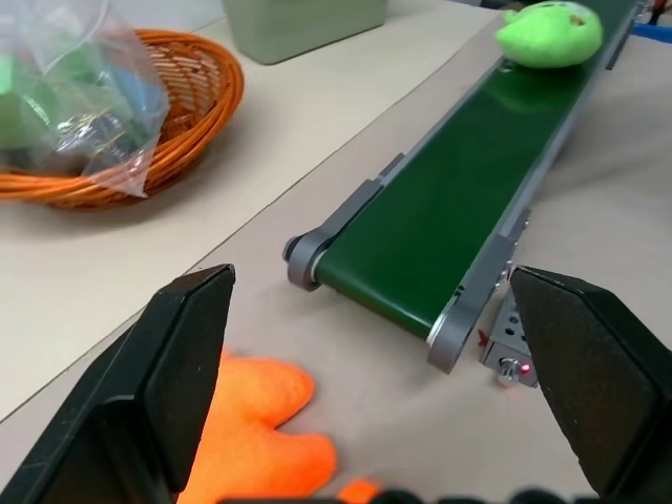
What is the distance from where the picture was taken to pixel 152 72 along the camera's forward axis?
0.38m

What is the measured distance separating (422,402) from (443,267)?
0.284ft

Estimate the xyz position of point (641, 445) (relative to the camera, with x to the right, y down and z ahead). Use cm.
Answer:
(4.7, 2.9, 6.2)

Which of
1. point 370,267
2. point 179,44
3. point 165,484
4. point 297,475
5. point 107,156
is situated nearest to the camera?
point 165,484

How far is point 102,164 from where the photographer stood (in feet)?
1.05

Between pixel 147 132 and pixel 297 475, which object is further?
pixel 147 132

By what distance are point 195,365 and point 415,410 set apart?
0.21 meters

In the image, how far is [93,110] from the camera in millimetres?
331

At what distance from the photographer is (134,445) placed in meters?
0.06

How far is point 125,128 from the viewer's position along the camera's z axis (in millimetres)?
344

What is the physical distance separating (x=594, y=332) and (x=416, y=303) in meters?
0.17

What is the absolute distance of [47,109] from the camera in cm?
31.1

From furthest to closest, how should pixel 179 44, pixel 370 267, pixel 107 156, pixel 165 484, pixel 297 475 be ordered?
pixel 179 44 > pixel 107 156 > pixel 370 267 > pixel 297 475 > pixel 165 484

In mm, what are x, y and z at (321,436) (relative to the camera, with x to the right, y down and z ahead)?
(-8, 106, 240)

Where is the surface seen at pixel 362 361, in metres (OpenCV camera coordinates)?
(0.019, 0.074, 0.282)

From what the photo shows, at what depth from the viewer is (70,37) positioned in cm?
31.7

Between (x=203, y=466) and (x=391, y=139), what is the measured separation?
1.197 ft

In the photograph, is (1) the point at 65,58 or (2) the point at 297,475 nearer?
(2) the point at 297,475

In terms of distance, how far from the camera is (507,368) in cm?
25.8

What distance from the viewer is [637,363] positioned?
63mm

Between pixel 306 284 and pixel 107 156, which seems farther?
pixel 107 156

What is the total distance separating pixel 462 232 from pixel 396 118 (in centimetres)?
25.1

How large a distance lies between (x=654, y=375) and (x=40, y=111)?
0.39 metres
